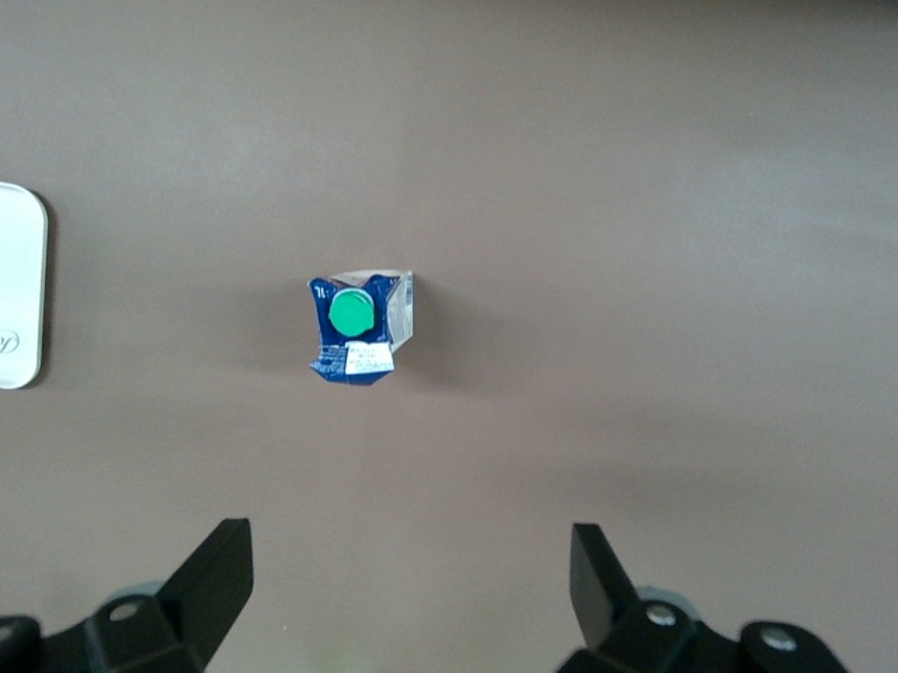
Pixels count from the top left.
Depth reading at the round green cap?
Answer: The round green cap appears at a camera distance of 39.0 cm.
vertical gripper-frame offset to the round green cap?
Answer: In end-effector coordinates, the vertical delta from the gripper's pointing axis to the round green cap is 5.0 cm up.
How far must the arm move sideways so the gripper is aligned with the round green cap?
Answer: Seen from the wrist camera, the round green cap is offset from the fingertips by 6.0 cm to the left.
